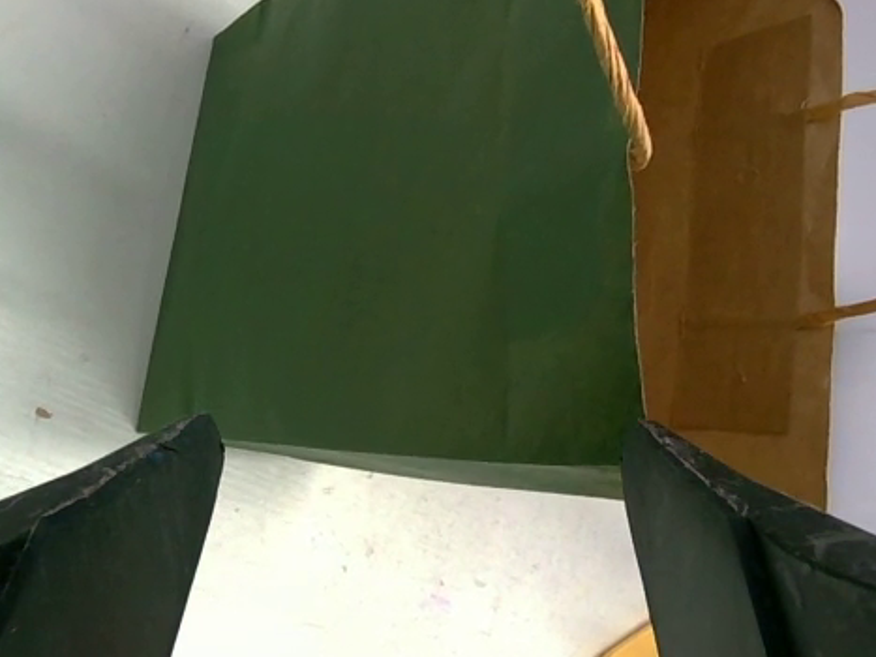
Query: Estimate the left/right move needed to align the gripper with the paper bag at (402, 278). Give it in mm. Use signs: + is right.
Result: -7
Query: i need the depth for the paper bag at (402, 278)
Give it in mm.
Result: 217
